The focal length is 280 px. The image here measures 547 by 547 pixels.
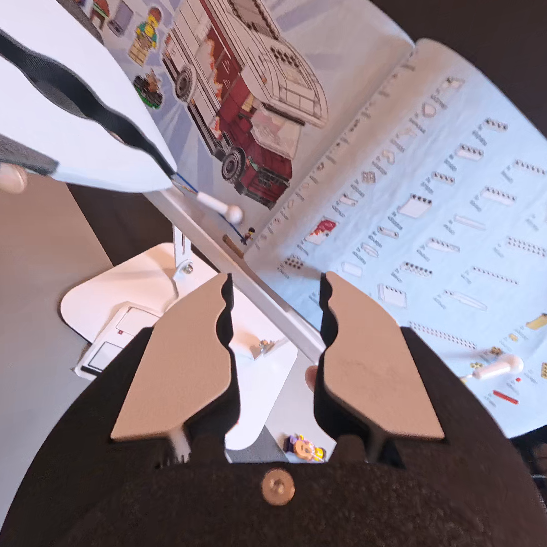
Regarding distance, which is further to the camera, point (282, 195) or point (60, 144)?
point (282, 195)

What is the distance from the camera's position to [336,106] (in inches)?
5.47

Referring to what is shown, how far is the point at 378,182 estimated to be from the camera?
13.0 cm

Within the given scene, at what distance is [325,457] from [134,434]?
0.910 feet

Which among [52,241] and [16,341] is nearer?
[16,341]

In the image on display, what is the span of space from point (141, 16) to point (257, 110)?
86mm

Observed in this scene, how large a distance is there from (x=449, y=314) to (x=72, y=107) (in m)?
0.22

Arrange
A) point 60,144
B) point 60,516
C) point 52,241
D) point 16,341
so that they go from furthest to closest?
1. point 52,241
2. point 16,341
3. point 60,144
4. point 60,516

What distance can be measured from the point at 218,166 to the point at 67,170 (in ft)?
0.24

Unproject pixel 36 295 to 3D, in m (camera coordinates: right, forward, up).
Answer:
(-0.210, 0.249, -0.021)

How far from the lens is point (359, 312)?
9.8 centimetres

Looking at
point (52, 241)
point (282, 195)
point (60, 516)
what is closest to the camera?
point (60, 516)

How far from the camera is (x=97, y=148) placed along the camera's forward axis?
12.4 centimetres

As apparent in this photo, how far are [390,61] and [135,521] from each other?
176 millimetres

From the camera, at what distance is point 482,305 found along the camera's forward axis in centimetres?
13.2

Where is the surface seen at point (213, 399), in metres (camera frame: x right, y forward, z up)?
(-0.015, 0.067, -0.032)

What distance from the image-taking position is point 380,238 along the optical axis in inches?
5.30

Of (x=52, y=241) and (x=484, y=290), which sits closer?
(x=484, y=290)

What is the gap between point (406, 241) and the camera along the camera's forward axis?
0.435 ft

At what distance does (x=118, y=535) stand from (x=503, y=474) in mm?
71

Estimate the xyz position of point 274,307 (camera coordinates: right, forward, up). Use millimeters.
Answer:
(1, 154, -20)

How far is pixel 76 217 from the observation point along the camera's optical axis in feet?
1.07

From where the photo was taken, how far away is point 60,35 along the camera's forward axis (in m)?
0.12
